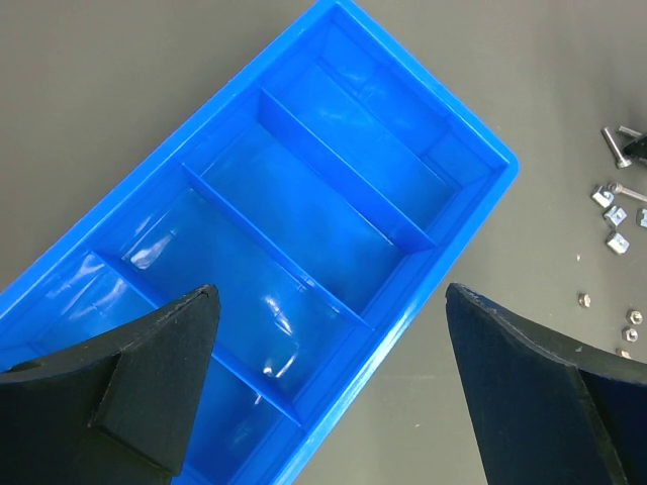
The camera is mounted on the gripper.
(1) From the wrist camera's view, which side of the small square nut at [619, 245] faces toward the gripper: right or left?
Solution: left
(2) After turning this image 90 degrees to the right, is the silver screw at [623, 162] in the top or bottom half?
Solution: bottom
(3) Would a small move of the gripper to the camera's right take it farther from the silver screw at [623, 162]?
Solution: no
(4) If a printer prints this photo starting from its bottom edge, which of the silver screw at [623, 162] or the small square nut at [619, 245] gets printed first?
Solution: the small square nut
(5) If the two vertical halves of the frame changed places, would the small square nut at [619, 245] be found to the right of the centre line?
Solution: no
